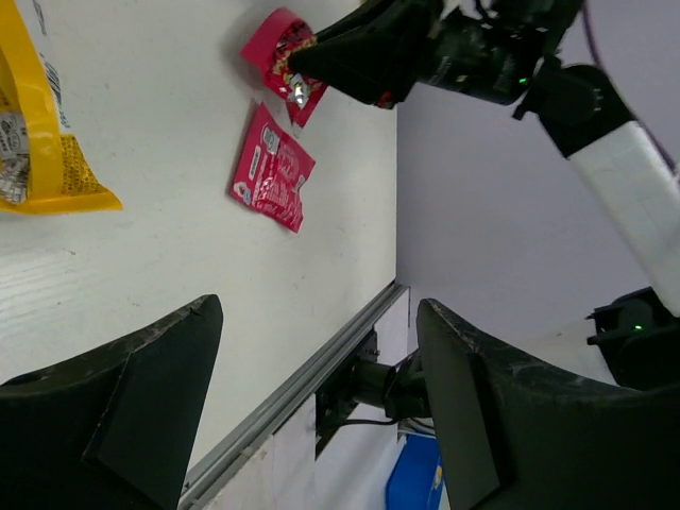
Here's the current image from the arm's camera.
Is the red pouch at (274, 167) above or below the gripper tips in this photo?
above

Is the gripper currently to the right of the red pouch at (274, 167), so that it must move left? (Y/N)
Y

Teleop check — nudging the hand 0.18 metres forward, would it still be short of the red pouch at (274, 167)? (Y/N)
Y

